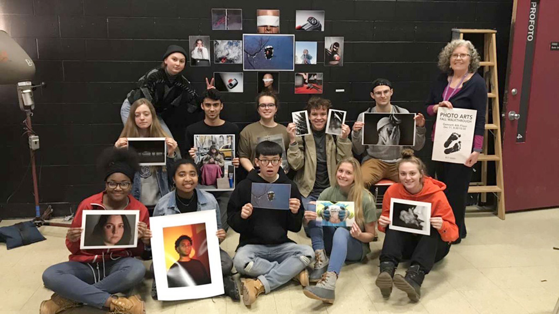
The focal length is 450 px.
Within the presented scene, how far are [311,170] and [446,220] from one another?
120 centimetres

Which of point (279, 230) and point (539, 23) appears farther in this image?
point (539, 23)

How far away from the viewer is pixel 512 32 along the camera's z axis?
4105 millimetres

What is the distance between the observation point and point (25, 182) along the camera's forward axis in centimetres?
408

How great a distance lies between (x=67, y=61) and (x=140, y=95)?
0.80m

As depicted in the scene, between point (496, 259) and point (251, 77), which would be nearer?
point (496, 259)

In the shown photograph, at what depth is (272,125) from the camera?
152 inches

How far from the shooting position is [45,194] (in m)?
4.14

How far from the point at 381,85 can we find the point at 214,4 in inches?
63.4

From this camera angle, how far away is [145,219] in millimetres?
2877

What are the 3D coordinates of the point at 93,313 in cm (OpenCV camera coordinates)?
(-110, 93, 266)

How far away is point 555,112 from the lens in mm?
4328

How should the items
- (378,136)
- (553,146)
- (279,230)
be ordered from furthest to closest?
(553,146) → (378,136) → (279,230)

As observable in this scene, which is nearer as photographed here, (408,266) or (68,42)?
(408,266)

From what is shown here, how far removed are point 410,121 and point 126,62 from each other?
2490 millimetres

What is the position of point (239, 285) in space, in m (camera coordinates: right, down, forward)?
(-0.27, 0.85, 2.98)

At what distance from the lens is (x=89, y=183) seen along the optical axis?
4.16 meters

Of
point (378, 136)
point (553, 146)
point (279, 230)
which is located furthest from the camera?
point (553, 146)

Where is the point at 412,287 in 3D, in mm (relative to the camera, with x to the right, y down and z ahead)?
(816, 799, 2744)

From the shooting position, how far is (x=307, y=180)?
3781mm

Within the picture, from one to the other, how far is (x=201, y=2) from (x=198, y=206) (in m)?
1.92

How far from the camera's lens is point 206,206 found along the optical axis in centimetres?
301

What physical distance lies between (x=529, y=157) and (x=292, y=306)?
299 centimetres
